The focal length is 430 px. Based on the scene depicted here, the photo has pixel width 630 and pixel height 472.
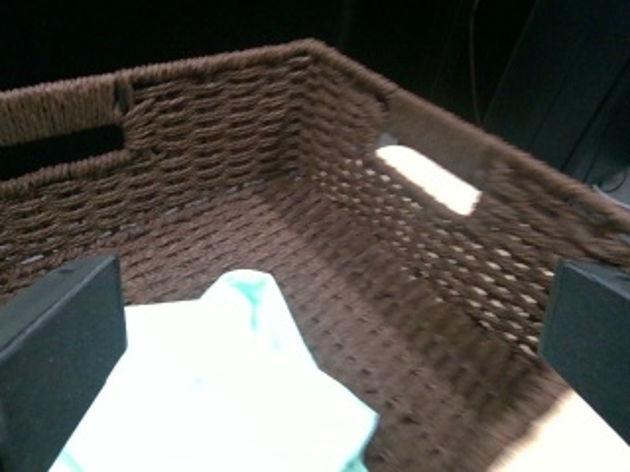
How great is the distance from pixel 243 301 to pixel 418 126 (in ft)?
0.493

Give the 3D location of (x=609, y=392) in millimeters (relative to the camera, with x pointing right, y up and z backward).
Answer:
(52, -28, -78)

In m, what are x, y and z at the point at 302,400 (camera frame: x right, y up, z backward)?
(-0.006, -0.077, -0.201)

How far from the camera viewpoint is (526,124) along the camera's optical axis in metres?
1.383

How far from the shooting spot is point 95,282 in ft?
0.247

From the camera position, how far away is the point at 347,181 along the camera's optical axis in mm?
340

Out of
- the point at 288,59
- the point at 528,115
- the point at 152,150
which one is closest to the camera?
the point at 152,150

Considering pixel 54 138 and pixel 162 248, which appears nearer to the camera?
pixel 54 138

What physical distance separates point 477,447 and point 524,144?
139.6 centimetres

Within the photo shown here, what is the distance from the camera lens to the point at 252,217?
0.342 metres

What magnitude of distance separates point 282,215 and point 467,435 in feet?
0.656

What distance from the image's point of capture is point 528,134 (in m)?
1.400

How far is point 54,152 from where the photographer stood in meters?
0.257

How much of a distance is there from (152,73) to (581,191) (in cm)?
24.4

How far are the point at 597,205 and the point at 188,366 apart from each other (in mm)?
212

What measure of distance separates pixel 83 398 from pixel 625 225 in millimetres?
223

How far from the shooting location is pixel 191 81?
0.906 ft

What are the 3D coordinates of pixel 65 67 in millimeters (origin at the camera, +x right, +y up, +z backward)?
(-216, 146, -357)

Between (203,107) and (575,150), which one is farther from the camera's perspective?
(575,150)

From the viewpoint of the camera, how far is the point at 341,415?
19.7 cm

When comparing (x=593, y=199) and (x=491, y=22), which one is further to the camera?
(x=491, y=22)

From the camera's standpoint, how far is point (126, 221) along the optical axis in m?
0.305

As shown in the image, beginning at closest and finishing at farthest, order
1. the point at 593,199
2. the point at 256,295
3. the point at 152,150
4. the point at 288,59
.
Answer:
the point at 593,199 → the point at 256,295 → the point at 152,150 → the point at 288,59
